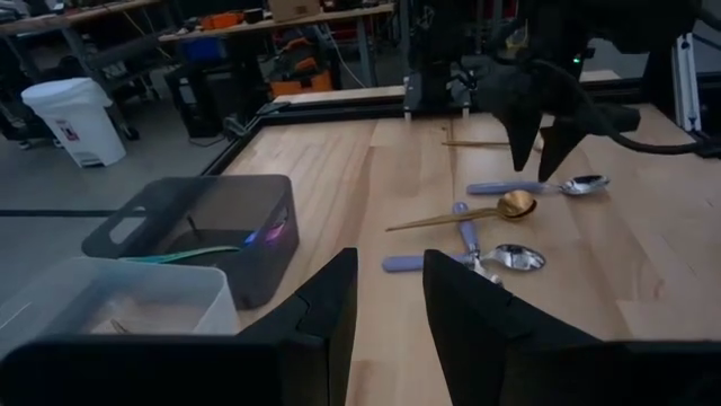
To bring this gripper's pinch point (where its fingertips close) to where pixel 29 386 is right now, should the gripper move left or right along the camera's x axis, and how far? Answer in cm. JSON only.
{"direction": "left", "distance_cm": 4.2}

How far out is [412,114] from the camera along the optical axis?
0.696 m

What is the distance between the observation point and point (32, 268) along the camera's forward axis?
6.551ft

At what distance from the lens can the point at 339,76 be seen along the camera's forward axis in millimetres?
3039

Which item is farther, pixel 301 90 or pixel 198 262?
pixel 301 90

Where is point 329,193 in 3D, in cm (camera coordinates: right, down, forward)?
(-4.8, -1.9, 53.1)

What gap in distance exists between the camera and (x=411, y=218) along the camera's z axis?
0.458 m

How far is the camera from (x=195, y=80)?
9.492 ft

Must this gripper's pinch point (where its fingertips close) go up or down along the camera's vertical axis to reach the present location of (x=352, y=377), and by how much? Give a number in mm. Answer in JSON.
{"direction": "down", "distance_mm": 120}

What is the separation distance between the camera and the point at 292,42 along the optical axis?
8.986ft

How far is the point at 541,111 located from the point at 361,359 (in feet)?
1.001

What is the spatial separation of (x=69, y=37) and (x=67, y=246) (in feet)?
6.185

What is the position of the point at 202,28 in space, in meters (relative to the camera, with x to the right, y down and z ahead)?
(-1.282, -1.421, 2.896)

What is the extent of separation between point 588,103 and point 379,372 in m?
0.313

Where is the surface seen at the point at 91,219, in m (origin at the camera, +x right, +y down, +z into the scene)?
(-1.754, 0.082, 2.343)

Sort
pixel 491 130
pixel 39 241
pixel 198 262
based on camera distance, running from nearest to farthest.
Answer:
pixel 198 262, pixel 491 130, pixel 39 241

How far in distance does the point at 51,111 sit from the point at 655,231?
3.587 m

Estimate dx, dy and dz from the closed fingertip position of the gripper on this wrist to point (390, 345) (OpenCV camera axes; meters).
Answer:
(0.014, 0.102, 0.207)

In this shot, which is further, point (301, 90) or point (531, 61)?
point (301, 90)

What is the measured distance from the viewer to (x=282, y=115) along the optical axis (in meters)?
0.774

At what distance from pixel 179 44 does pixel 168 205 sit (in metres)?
3.187

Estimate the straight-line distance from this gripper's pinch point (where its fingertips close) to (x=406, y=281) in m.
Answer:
0.274

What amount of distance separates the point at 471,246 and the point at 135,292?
1.157 ft

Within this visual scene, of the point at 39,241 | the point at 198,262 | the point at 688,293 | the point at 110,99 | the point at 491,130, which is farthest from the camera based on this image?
the point at 110,99

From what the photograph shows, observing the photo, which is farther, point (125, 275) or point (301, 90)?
point (301, 90)

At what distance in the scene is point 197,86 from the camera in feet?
9.549

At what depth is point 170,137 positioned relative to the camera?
3.326m
